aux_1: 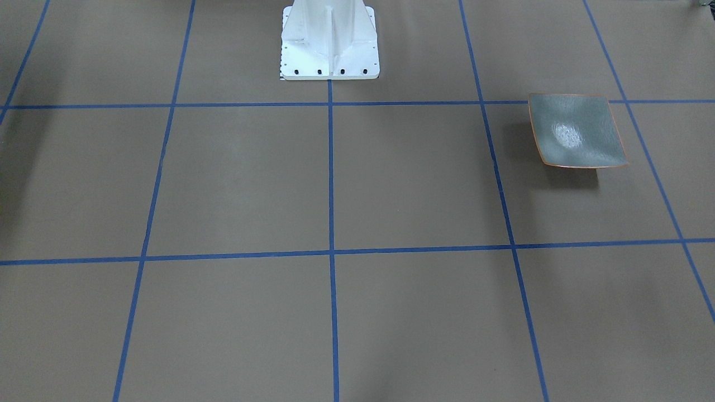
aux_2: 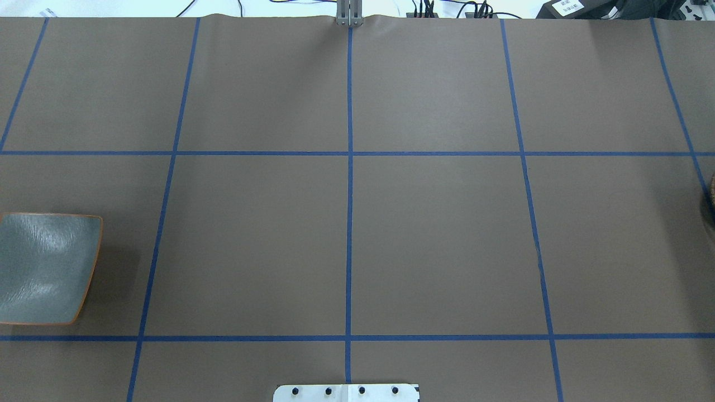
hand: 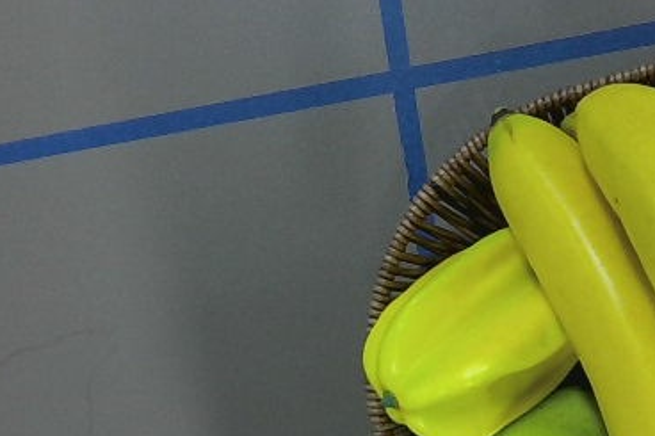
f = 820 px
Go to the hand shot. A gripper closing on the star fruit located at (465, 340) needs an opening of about 6.9 cm.
